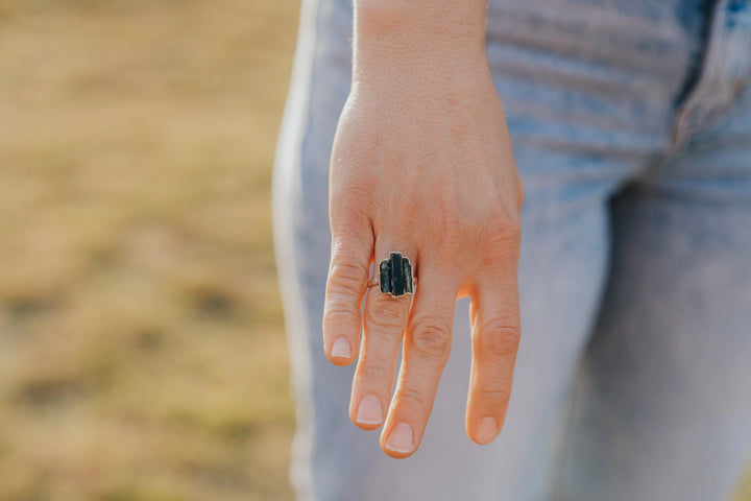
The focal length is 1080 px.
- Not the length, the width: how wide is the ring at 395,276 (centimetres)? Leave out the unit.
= 2.0
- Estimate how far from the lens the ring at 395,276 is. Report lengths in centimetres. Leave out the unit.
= 48.5
